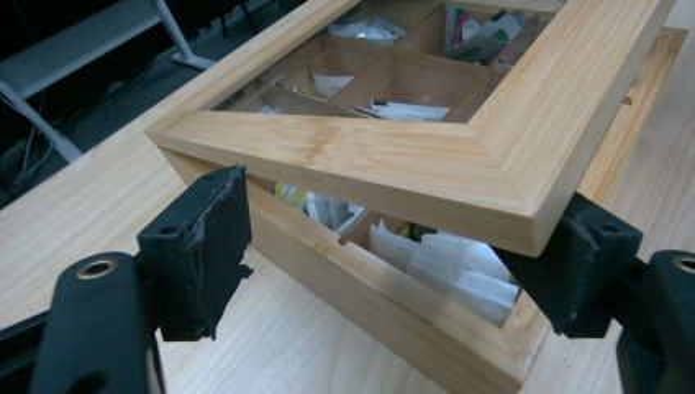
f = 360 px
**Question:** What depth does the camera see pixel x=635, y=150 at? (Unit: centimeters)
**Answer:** 24.5 centimeters.

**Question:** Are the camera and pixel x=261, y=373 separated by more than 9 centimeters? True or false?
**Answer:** True.

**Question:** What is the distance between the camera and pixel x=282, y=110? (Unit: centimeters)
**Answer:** 25.0 centimeters.

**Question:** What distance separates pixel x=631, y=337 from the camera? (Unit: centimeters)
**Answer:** 6.1 centimeters.

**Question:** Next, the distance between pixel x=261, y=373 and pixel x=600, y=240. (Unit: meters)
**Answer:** 0.184 meters.

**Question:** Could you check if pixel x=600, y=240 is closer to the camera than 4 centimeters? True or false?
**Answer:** False.

